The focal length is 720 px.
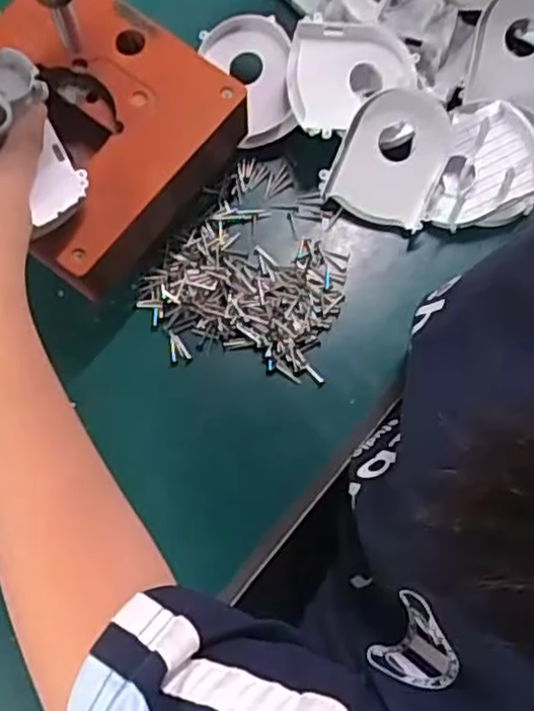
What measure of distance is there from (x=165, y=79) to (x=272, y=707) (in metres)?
0.34

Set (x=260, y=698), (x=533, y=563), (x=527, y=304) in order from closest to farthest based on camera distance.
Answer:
(x=533, y=563)
(x=260, y=698)
(x=527, y=304)

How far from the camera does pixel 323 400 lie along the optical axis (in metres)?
0.45

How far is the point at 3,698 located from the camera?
0.41 metres

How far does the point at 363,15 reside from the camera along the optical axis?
1.568 feet

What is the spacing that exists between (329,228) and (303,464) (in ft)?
0.51

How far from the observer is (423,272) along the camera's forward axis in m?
0.46

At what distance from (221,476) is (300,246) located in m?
0.16

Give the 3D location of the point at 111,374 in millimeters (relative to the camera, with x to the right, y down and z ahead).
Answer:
(-97, 12, 447)

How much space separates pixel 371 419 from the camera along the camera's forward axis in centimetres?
44.2

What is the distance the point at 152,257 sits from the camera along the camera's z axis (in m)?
0.46

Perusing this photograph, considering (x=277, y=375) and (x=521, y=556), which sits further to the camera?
(x=277, y=375)

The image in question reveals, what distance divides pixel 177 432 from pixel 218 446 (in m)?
0.03

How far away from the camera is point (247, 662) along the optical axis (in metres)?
0.27

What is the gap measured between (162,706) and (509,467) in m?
0.16

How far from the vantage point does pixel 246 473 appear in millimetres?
436

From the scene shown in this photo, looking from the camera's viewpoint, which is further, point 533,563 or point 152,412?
point 152,412

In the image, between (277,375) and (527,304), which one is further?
(277,375)

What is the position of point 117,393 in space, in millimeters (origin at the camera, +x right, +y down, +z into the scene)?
(-92, 23, 441)

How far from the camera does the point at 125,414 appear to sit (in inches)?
17.21

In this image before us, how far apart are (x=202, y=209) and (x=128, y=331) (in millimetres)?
94

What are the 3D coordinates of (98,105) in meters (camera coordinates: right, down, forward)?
(-0.100, -0.148, 0.433)

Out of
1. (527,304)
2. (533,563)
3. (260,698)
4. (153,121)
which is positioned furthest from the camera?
(153,121)
